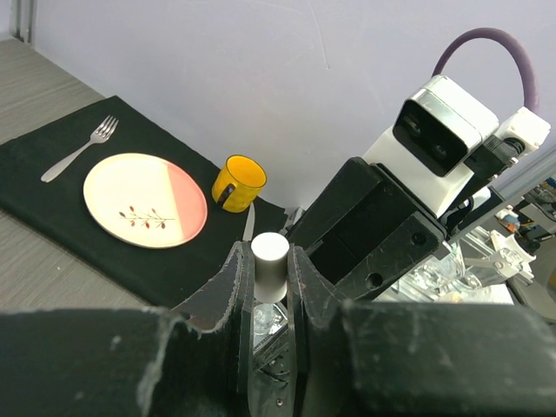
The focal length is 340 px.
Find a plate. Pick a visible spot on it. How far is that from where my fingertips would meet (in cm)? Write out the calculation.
Where the fingertips would meet: pixel (271, 252), depth ≈ 14.9 cm
Plate: pixel (142, 199), depth ≈ 58.8 cm
Forward = object depth - fingertip depth = 58.8 - 14.9 = 43.9 cm
Right of the fingertips ≈ -23.3 cm
Down from the fingertips ≈ -3.7 cm
Straight-line distance = √(forward² + right² + down²) = √(43.9² + (-23.3)² + (-3.7)²) = 49.8 cm
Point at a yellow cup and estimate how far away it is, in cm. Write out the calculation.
Position in the image: (241, 178)
Opposite edges: (222, 207), (253, 161)
Span in the image = √((253 - 222)² + (207 - 161)²) = 55 px
Physical span ≈ 11.1 cm
Distance = focal length · physical span / span in the image = 340 · 11.1 / 55 = 68.6 cm
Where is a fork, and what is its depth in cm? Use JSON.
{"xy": [102, 132], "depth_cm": 64.1}
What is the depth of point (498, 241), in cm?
125.1
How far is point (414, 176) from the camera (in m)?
0.200
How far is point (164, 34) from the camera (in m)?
0.664
